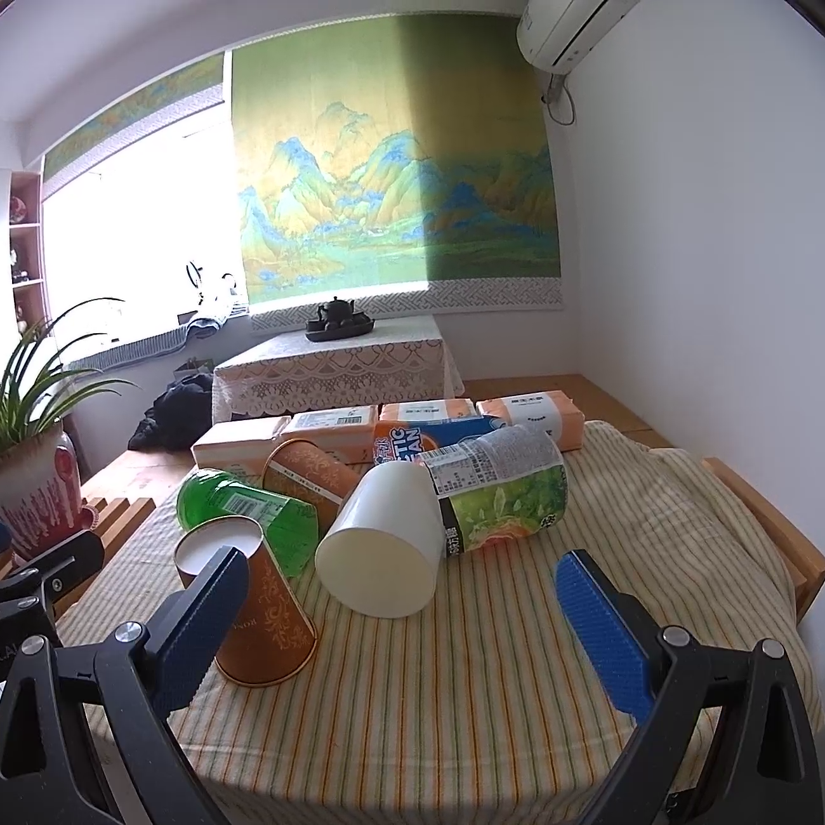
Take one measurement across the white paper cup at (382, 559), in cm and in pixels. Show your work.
True size ~ 10.1 cm
Opposite edges: (352, 608), (431, 480)
Apparent size = sqrt((431 - 352)**2 + (608 - 480)**2) = 150 px
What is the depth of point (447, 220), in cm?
152.7
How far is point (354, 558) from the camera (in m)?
0.219
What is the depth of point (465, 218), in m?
1.518
